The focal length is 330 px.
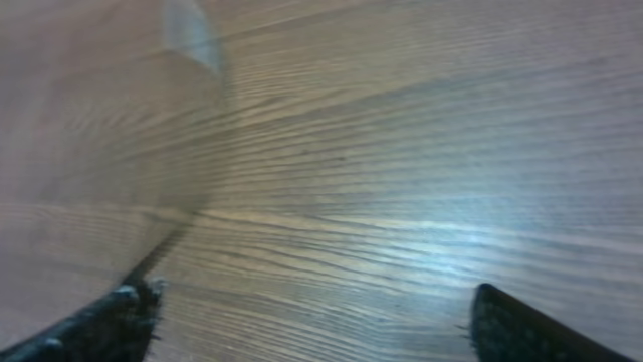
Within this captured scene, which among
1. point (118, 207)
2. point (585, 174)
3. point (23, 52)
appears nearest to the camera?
point (585, 174)

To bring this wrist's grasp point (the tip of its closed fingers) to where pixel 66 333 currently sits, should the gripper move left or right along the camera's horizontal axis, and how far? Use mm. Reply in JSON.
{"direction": "left", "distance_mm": 48}

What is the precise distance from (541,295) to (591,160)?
94 mm

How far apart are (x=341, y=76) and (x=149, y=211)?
9.98 inches

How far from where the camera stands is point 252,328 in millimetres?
273

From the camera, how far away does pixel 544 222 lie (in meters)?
0.211

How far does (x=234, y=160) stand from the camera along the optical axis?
331 millimetres

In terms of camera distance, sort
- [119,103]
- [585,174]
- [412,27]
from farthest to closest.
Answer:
[119,103] → [412,27] → [585,174]

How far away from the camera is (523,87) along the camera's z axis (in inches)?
9.42

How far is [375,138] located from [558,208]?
137 mm

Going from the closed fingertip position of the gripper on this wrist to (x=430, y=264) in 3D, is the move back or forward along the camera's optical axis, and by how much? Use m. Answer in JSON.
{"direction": "forward", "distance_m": 0.137}

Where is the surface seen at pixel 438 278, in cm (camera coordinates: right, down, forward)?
(8.4, 6.9, 22.8)

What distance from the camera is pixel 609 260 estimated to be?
19.3 cm

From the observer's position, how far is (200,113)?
37.1cm

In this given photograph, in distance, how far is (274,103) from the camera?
33.1cm

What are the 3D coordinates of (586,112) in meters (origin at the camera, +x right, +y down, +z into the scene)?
(0.182, -0.046, 0.219)

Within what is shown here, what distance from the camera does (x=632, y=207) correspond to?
0.642ft

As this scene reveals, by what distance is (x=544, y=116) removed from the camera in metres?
0.229

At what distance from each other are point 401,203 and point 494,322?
0.558ft

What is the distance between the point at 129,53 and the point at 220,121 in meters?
0.234

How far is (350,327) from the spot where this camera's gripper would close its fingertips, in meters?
0.167

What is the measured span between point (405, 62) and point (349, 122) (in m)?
0.071

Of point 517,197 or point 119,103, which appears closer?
point 517,197

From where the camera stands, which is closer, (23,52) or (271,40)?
(271,40)

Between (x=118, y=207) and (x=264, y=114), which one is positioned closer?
(x=264, y=114)

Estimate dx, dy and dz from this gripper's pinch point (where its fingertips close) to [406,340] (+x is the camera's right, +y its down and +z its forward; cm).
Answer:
(6.1, 7.7, 13.0)

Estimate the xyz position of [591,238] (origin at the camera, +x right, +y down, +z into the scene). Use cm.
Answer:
(16.8, 3.7, 19.9)
